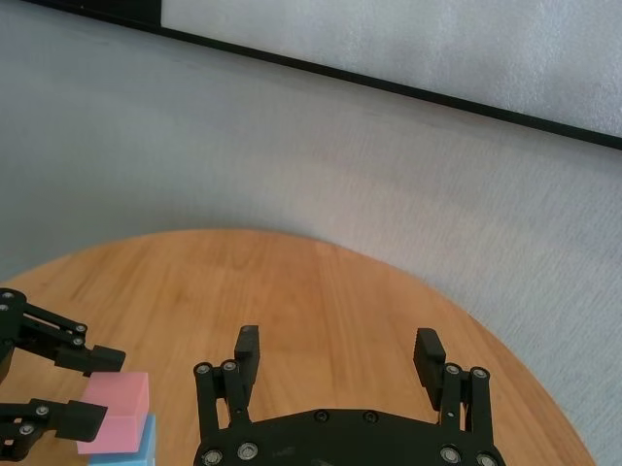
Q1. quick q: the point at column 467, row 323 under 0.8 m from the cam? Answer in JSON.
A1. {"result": true}

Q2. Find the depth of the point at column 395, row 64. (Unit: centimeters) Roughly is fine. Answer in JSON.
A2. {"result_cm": 45}

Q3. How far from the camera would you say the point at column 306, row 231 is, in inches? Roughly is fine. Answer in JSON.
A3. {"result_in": 24}

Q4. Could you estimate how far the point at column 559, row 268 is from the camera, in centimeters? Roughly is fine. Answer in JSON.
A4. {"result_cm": 48}

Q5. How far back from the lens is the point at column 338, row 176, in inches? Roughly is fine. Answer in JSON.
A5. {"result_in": 22}

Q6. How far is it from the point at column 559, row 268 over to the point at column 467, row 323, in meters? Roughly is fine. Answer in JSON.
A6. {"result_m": 0.13}

